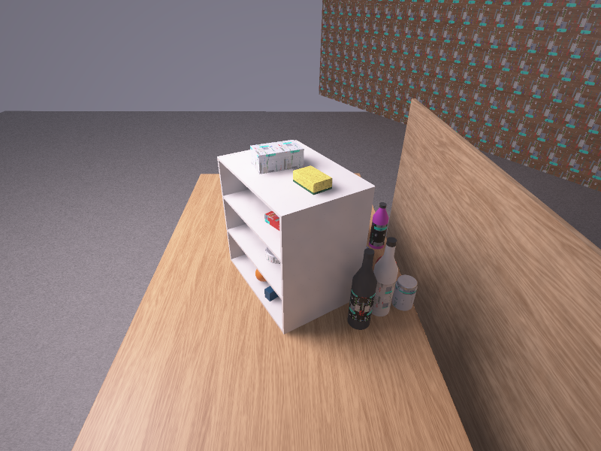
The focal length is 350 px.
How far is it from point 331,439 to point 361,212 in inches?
24.03

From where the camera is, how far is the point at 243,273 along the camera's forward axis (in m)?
1.361

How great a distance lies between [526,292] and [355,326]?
0.515 metres

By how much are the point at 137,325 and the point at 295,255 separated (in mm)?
610

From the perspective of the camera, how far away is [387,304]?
116.9 centimetres

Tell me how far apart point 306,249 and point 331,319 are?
333mm

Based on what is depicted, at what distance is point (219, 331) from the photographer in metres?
1.137

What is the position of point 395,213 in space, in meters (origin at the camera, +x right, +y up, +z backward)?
(0.613, 0.080, -2.234)

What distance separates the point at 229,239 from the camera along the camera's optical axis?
137.7cm

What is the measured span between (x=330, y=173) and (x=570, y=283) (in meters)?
0.689

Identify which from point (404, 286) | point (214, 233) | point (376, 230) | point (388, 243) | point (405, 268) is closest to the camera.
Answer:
point (388, 243)

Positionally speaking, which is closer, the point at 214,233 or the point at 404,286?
the point at 404,286

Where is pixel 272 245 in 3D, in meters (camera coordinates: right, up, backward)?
(-0.083, -0.059, -1.022)

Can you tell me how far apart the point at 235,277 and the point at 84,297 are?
52.06 inches

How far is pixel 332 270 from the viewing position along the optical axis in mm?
1106

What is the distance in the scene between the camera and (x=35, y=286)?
2182mm

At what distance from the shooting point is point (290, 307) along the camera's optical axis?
3.544 feet

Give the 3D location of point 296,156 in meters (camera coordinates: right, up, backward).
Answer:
(-0.013, 0.218, -1.097)

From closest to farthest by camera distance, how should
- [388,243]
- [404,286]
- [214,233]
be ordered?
[388,243] → [404,286] → [214,233]

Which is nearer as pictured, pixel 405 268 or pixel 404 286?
pixel 404 286

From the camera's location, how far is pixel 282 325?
114.9 cm

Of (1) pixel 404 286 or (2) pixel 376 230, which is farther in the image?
(2) pixel 376 230

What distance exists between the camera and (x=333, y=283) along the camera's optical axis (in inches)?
44.89
